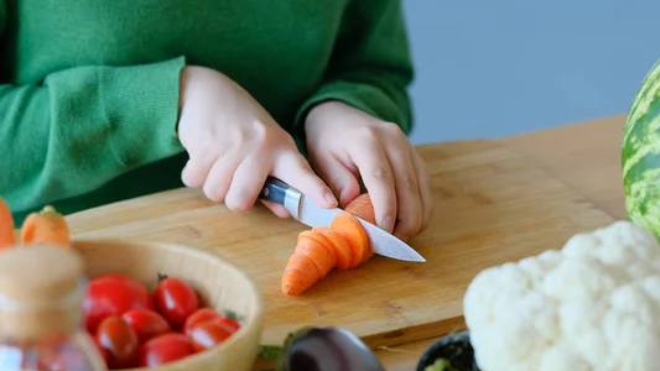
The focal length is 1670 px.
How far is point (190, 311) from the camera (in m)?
1.09
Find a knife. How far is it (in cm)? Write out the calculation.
Pixel: (327, 217)
Edges: (263, 188), (425, 261)
Apparent size = sqrt((425 - 263)^2 + (261 - 188)^2) = 178 px
Physical size ≈ 14.5 cm
Distance from the camera = focal length * physical size / apparent size = 1670 * 14.5 / 178 = 136.0 cm
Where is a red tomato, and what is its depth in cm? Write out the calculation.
Pixel: (113, 298)
Edges: (83, 309), (146, 288)
Apparent size = sqrt((146 - 83)^2 + (309 - 288)^2) = 66 px
Physical size ≈ 4.3 cm
Distance from the camera = focal length * physical size / apparent size = 1670 * 4.3 / 66 = 108.8 cm
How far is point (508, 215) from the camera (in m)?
1.42
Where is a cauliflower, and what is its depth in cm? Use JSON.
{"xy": [604, 333], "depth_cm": 100.5}
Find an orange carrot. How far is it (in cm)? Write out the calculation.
Pixel: (330, 247)
Edges: (281, 289), (373, 209)
Apparent size = sqrt((373 - 281)^2 + (289 - 209)^2) = 122 px
Physical size ≈ 9.3 cm
Distance from the camera = focal length * physical size / apparent size = 1670 * 9.3 / 122 = 127.3 cm
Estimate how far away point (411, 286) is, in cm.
128.6
